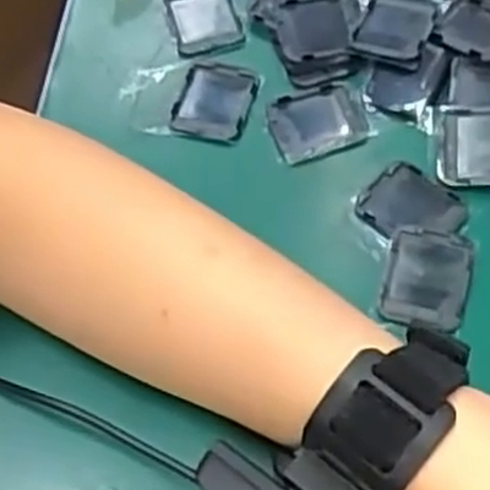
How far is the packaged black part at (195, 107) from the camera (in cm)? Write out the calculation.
Edge pixels: (136, 94), (250, 109)
Physical span ≈ 5.0 cm
Span in the image = √((250 − 136)² + (109 − 94)²) = 115 px
Focal length ≈ 910 px
Distance = focal length × physical span ÷ span in the image = 910 × 5.0 ÷ 115 = 39.6 cm
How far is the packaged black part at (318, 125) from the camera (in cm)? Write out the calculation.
Edge pixels: (270, 135), (363, 107)
Physical span ≈ 4.2 cm
Span in the image = √((363 − 270)² + (135 − 107)²) = 97 px
Distance = focal length × physical span ÷ span in the image = 910 × 4.2 ÷ 97 = 39.4 cm
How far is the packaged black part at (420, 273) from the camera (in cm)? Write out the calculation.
Edge pixels: (435, 231), (417, 325)
Physical span ≈ 3.7 cm
Span in the image = √((435 − 417)² + (325 − 231)²) = 96 px
Distance = focal length × physical span ÷ span in the image = 910 × 3.7 ÷ 96 = 35.1 cm
